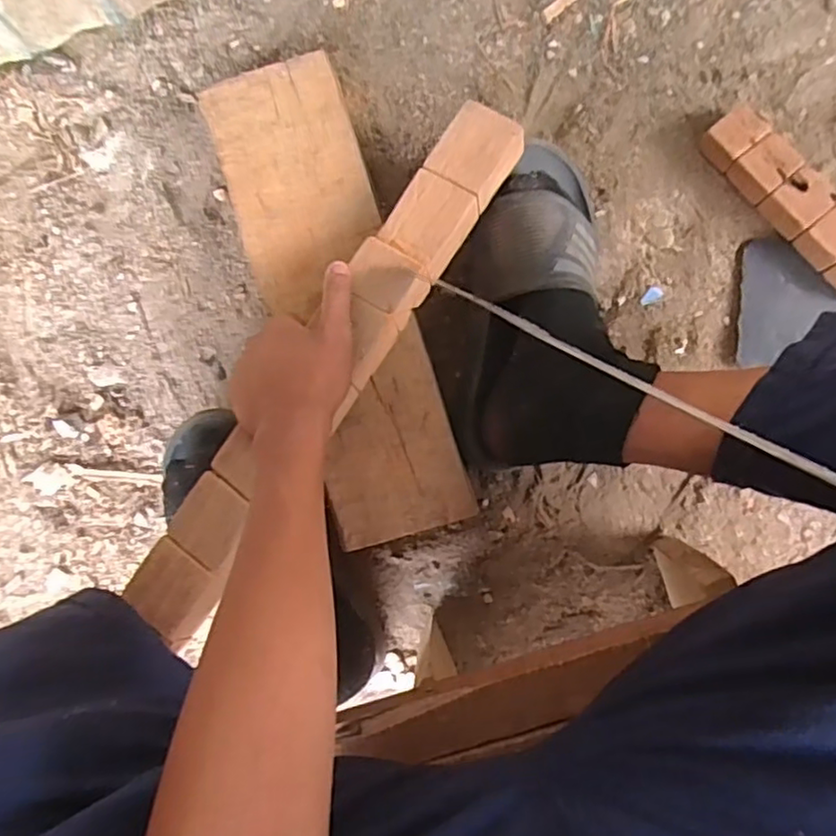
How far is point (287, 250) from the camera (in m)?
0.508
